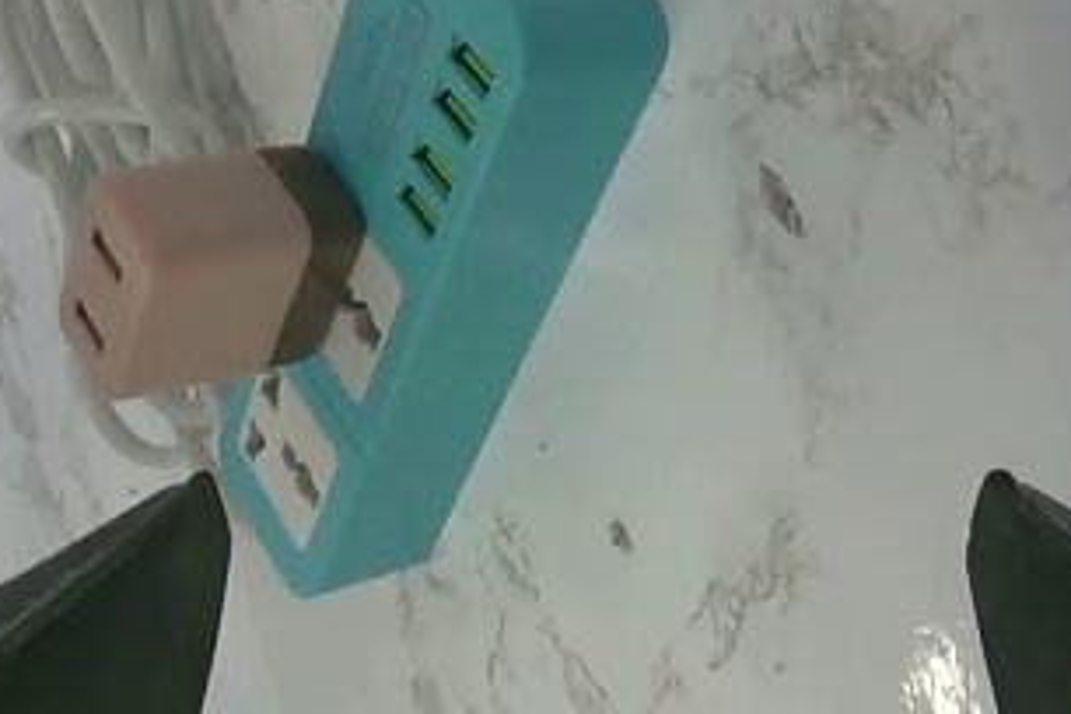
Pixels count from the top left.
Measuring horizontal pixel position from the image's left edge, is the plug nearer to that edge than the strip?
yes
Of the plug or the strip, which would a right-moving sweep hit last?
the strip
